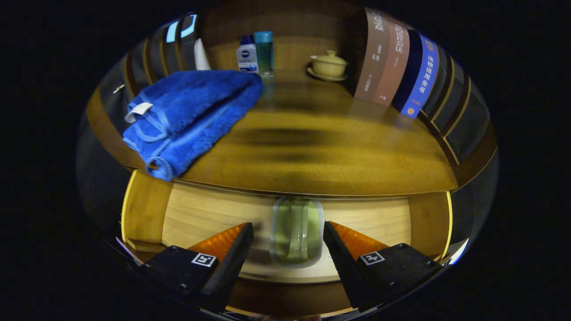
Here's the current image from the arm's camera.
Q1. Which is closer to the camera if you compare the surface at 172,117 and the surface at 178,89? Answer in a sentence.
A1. In the depth comparison of the surface at 172,117 and the surface at 178,89, the closer one is the surface at 172,117.

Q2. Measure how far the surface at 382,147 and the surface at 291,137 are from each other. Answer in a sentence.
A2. Taking depth into account, the surface at 382,147 and the surface at 291,137 are 109mm apart.

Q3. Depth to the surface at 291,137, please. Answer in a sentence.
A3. By my estimate, the surface at 291,137 is 154mm from the camera.

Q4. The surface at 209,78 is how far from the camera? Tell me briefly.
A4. The surface at 209,78 lies at roughly 136mm from the camera.

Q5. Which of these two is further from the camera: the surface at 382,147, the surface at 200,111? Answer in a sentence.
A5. In terms of distance to the camera, between the surface at 382,147 and the surface at 200,111 the larger belongs to the surface at 382,147.

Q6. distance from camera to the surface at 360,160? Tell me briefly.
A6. The surface at 360,160 sits 138mm from the camera.

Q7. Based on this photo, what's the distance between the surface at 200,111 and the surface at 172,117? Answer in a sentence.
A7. The vector from the surface at 200,111 to the surface at 172,117 has a length of 31mm.

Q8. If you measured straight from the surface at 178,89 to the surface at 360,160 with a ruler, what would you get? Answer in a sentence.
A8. The surface at 178,89 and the surface at 360,160 sit about 242mm from each other.

